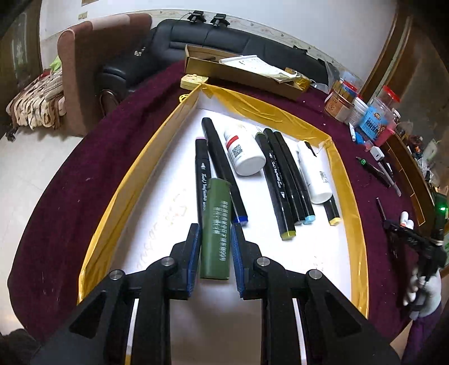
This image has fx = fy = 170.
Suppose the camera were aimed squarely at the dark green tube. Which way, right or left, should it pan to center the white squeeze bottle seen at (316, 174)? Answer: right
Which object has less sideways clearance from the picture's left border, the white squeeze bottle seen at (316, 174) or the dark green tube? Answer: the dark green tube
If this photo were placed immediately to the left of another photo, would the yellow-rimmed box seen at (126, 180) be closer to the join than to this photo's outer edge? Answer: no
If a torch held at the camera lights two identical objects, which ends up lit more weakly, the dark green tube or the white squeeze bottle seen at (316, 174)? Answer: the white squeeze bottle
If a background remover erased everything farther away than the nearer of the dark green tube and the white squeeze bottle seen at (316, 174), would the dark green tube survive? Answer: yes
